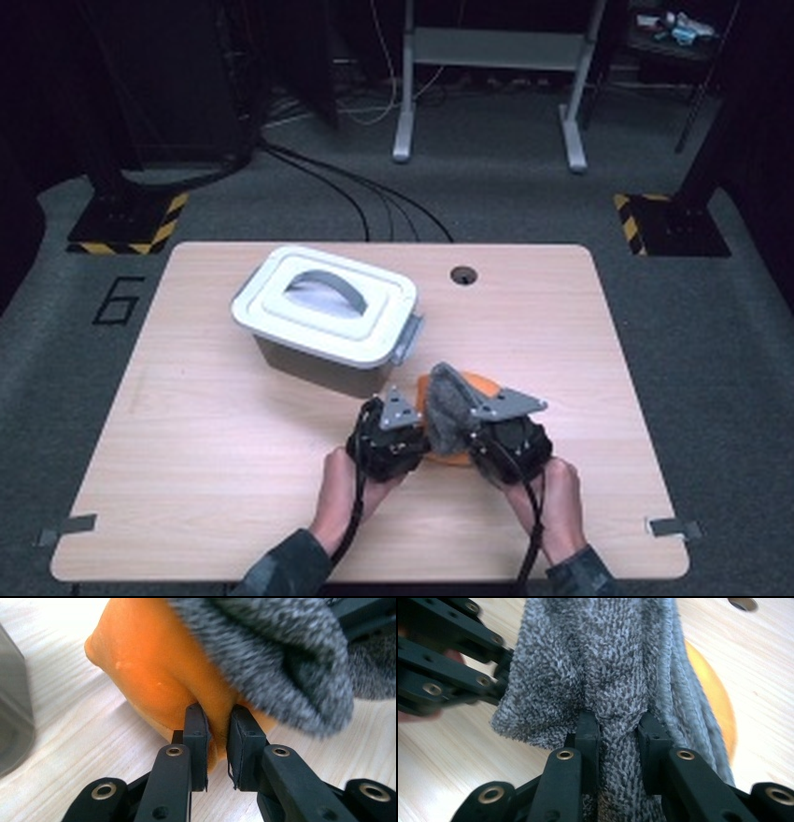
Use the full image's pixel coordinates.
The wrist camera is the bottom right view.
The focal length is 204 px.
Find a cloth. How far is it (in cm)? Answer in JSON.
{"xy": [594, 658], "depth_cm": 9.0}
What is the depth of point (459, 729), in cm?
17.9
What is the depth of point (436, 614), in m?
0.10
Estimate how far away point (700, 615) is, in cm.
29.5
